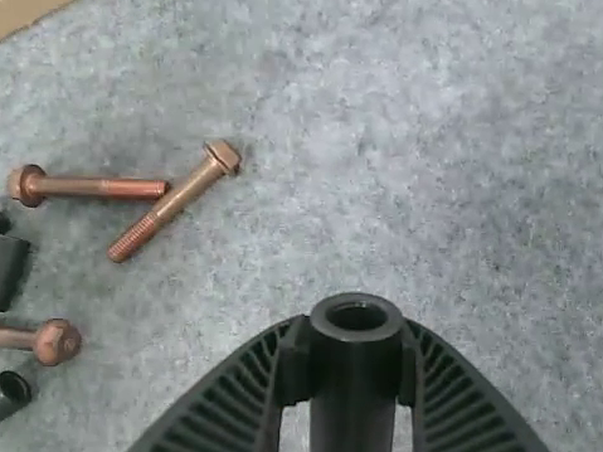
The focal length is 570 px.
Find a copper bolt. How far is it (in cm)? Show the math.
Pixel: (222, 161)
Edge pixels: (113, 243), (234, 149)
Size in pixels = √((234 - 113)² + (243 - 149)²) = 153 px
Actual size ≈ 6.9 cm
Depth = focal length · actual size / size in pixels = 570 · 6.9 / 153 = 25.7 cm
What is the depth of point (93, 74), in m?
0.29
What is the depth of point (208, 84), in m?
0.28
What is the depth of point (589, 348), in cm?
22.9
